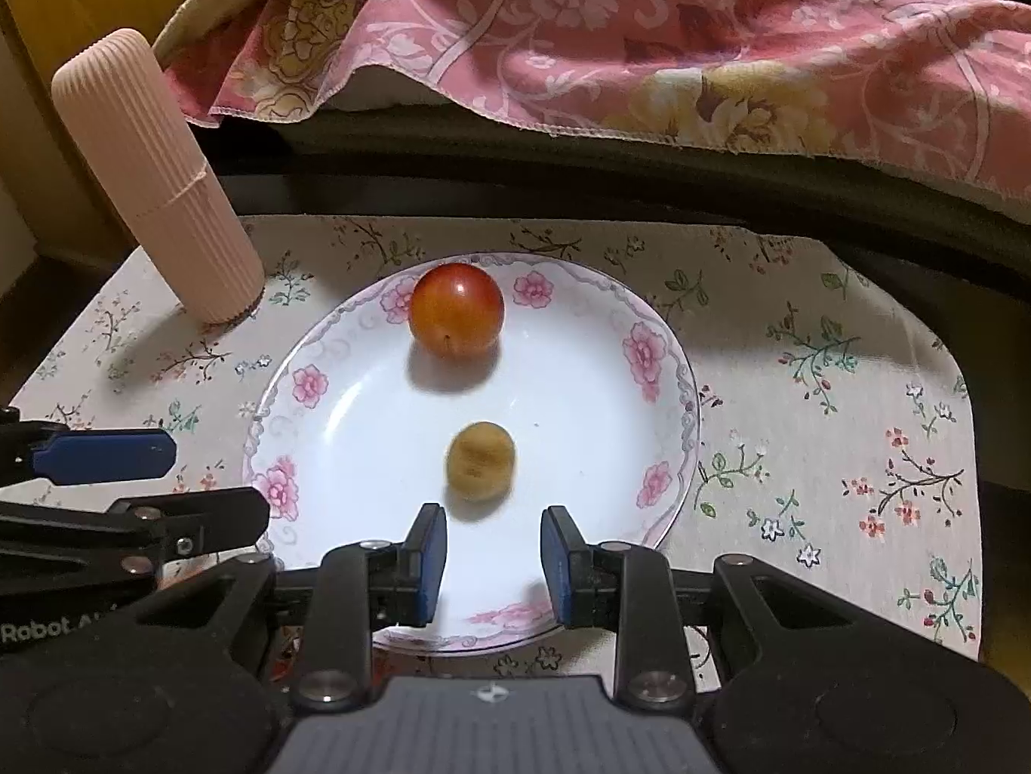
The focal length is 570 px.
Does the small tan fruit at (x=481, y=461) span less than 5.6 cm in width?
Yes
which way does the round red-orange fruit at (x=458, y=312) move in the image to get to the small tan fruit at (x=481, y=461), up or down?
down
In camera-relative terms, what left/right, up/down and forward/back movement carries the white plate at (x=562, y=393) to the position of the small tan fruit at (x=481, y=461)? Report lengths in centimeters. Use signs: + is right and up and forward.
[-3.4, -2.4, -3.5]
